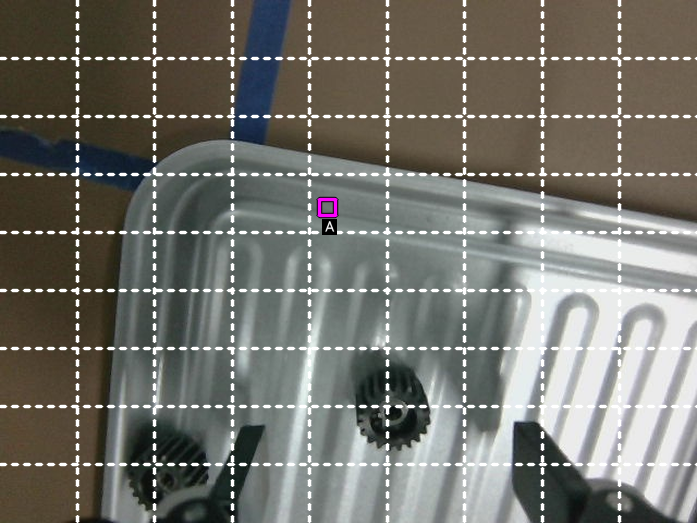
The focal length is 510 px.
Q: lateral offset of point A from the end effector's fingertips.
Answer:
Left: 1.8cm
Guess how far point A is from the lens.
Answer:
14.5cm
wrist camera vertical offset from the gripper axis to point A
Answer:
Up: 7.4cm
